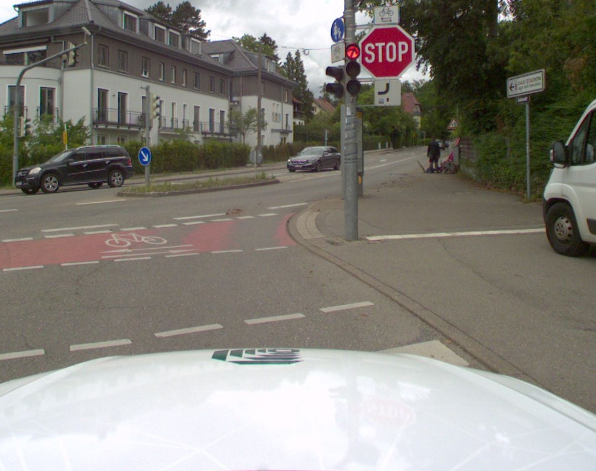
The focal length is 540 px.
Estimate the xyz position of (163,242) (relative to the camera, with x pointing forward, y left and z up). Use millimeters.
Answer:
(8817, 2252, -98)

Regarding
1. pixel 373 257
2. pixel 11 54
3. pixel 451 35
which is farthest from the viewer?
pixel 11 54

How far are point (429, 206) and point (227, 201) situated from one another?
17.9ft

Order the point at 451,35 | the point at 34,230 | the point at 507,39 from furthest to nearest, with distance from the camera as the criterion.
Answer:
the point at 451,35 → the point at 507,39 → the point at 34,230

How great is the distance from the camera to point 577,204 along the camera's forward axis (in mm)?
7351

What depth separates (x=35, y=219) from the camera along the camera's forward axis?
11544 mm

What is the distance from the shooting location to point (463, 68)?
1808 cm

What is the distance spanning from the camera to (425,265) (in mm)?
7122

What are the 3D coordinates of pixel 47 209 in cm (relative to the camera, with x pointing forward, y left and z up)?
(1347, 654, 65)

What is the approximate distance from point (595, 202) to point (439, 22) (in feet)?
42.4

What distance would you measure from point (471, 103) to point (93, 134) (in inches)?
912

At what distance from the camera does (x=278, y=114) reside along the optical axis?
64.1m

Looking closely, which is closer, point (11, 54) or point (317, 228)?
point (317, 228)

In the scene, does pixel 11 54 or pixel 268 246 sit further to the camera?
pixel 11 54

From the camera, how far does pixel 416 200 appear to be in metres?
14.2

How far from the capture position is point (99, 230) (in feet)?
32.2

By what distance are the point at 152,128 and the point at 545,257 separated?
36.7m

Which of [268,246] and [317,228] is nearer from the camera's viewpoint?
[268,246]

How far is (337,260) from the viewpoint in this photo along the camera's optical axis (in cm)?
749

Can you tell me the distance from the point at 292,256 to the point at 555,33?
32.8 feet

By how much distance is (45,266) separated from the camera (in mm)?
6875

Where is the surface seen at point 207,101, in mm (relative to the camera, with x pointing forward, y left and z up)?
(48200, 8547, 12320)

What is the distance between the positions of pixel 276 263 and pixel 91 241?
3426 millimetres
